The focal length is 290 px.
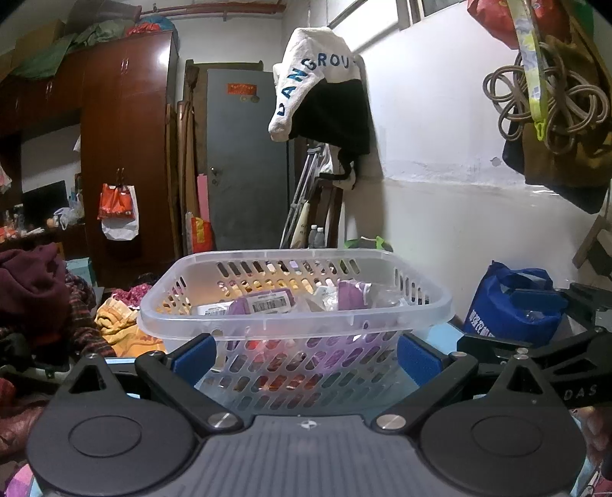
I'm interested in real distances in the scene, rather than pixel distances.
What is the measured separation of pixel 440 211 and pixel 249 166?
1.995 m

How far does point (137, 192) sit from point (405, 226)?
1.964 meters

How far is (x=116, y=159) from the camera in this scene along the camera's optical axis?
175.7 centimetres

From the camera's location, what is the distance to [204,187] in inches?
96.17

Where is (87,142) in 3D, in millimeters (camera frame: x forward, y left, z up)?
(1612, 1769, 1043)

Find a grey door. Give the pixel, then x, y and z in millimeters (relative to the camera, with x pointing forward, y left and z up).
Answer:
(245, 164), at (2440, 553, 973)

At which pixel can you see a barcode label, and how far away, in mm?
(264, 304), 278 mm

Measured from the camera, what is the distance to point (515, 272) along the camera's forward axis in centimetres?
61.2

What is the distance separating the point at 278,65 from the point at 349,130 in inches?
26.45

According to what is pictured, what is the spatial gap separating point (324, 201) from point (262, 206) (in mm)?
1065

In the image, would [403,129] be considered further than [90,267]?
No

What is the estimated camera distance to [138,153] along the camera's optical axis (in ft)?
5.935

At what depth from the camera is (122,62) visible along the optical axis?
146.8cm

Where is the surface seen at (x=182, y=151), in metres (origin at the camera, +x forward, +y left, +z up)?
(2.211, 1.098, 1.068)

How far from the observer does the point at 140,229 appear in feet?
6.565

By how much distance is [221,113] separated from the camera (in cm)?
219.7

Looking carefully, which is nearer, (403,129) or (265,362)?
(265,362)

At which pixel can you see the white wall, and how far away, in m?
[459, 214], 0.814 m

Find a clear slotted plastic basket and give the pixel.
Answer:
(295, 325)

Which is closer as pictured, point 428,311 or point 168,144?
point 428,311

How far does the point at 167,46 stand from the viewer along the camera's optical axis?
5.118ft
